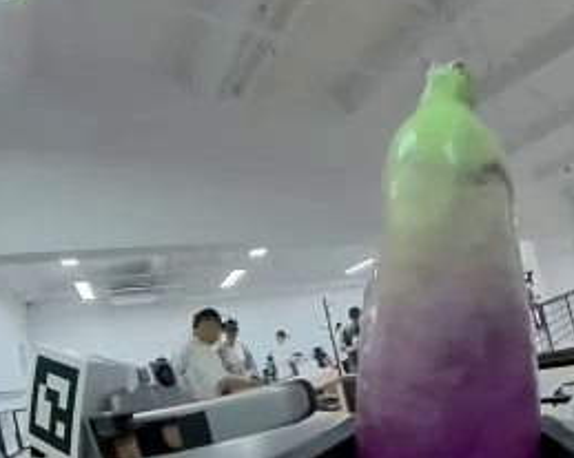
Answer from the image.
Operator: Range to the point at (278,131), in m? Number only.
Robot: 3.46
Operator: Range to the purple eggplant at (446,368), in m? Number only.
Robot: 0.06
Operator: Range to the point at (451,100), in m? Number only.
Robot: 0.08
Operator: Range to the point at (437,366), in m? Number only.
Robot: 0.06
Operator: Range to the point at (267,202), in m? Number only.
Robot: 3.18
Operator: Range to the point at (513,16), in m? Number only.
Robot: 2.62
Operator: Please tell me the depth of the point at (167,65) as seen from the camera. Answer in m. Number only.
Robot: 3.03
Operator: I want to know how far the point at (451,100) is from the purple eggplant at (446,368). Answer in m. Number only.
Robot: 0.07
